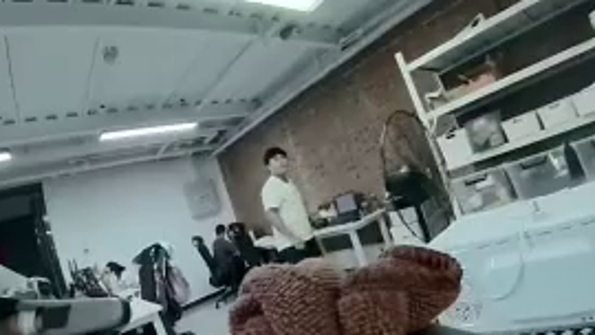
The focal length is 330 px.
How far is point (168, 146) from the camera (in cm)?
493.3
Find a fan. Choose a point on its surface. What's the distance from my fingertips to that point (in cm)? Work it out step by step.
Where the fingertips would meet: pixel (327, 309), depth ≈ 10.7 cm
Fan: pixel (406, 186), depth ≈ 182.7 cm
Ahead = object depth - fingertip depth = 182.7 - 10.7 = 172.0 cm
Right of the fingertips ≈ 33.3 cm
Down from the fingertips ≈ 12.8 cm
Distance = √(ahead² + right² + down²) = √(172.0² + 33.3² + 12.8²) = 175.7 cm
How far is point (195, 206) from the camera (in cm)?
506.2
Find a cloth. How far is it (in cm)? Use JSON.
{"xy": [322, 331], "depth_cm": 8.0}
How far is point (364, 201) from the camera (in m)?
3.541
